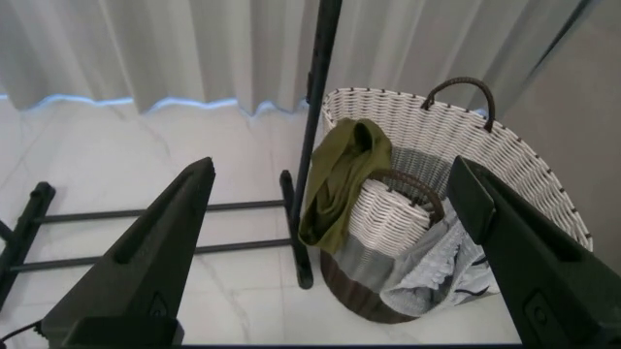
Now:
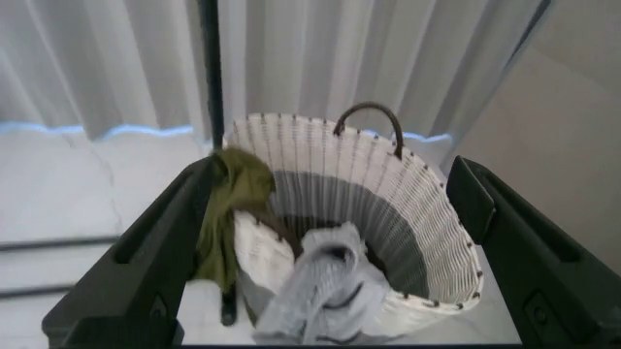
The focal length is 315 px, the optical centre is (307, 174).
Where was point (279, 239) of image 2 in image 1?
[413, 205]
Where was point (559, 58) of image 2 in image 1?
[620, 33]
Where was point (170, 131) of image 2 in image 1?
[215, 104]
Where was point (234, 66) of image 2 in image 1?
[286, 39]
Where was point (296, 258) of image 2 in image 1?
[434, 221]
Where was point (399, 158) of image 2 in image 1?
[488, 131]
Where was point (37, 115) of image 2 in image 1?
[87, 89]
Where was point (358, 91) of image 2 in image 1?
[405, 66]
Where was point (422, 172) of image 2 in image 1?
[514, 144]
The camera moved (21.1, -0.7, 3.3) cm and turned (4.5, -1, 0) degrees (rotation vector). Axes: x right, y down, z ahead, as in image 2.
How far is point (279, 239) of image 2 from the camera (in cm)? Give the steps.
Same point in image 1: (413, 205)
Lens distortion: small
Corrected for the turn = (413, 205) rotated by (-4.5, 1, 0) degrees = (420, 230)
Shift in x = 420 - 279 = 141 px
Pixels from centre = 420 - 307 = 113 px
Depth = (focal length × move right - pixels from centre × move ahead) / shift = (315 × 21.1 - 113 × 3.3) / 141 = (6646.5 - 372.9) / 141 = 6273.6 / 141 = 44.5 cm
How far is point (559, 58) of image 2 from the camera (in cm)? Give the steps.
Same point in image 1: (620, 33)
Lens distortion: small
Corrected for the turn = (620, 33) rotated by (-4.5, 1, 0) degrees = (621, 60)
Shift in x = 621 - 559 = 62 px
Pixels from centre = 621 - 307 = 314 px
Depth = (focal length × move right - pixels from centre × move ahead) / shift = (315 × 21.1 - 314 × 3.3) / 62 = (6646.5 - 1036.2) / 62 = 5610.3 / 62 = 90.5 cm
